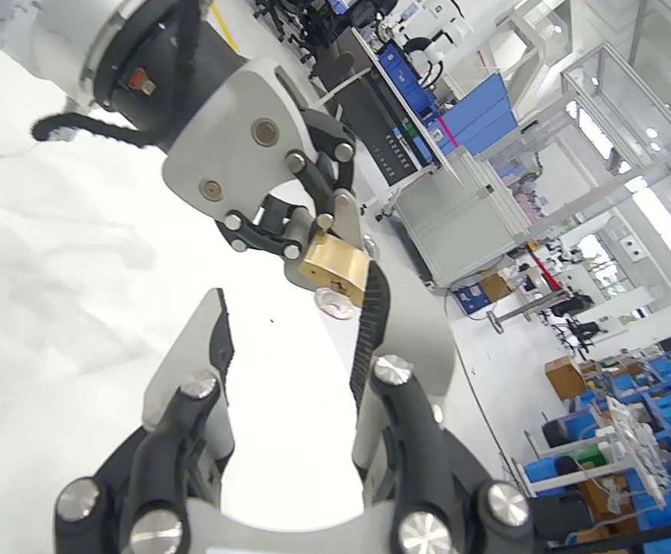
depth reading for the padlock at (332, 269) (m): 0.2
depth reading for pixel (610, 274) (m): 5.6
depth reading for pixel (15, 328) (m): 0.2
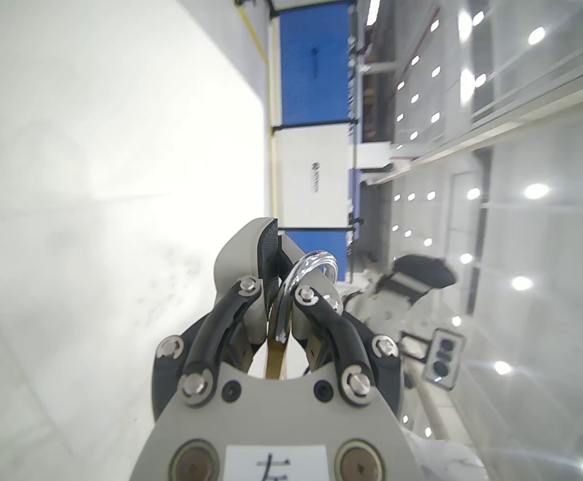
depth reading for pixel (107, 377) (m): 0.2
depth reading for pixel (459, 252) (m): 7.2
depth reading for pixel (147, 212) (m): 0.2
